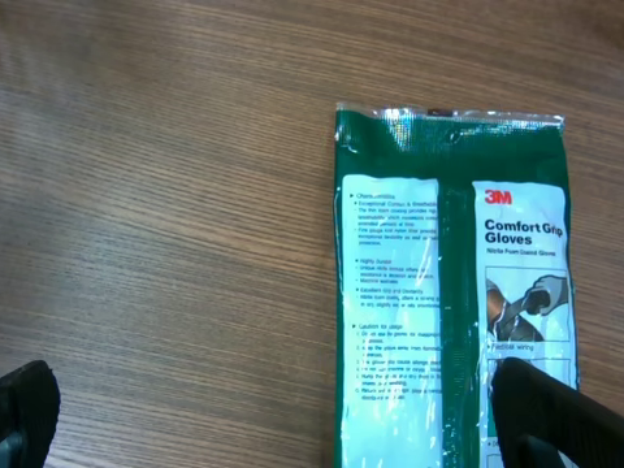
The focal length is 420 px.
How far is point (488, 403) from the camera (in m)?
0.094
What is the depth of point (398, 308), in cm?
21.9
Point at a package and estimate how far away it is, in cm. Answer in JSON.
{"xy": [456, 298], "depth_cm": 22.0}
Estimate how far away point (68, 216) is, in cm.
23.2
